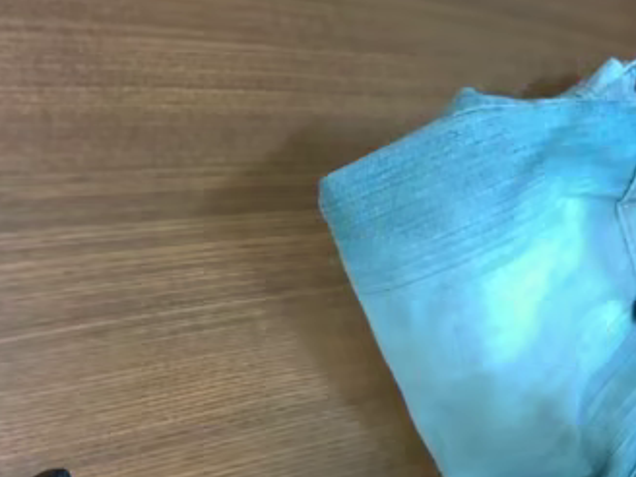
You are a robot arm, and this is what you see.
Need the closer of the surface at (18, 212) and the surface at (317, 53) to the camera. the surface at (18, 212)
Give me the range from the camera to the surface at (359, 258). 26.5 centimetres
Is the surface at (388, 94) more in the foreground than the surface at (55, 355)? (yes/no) no
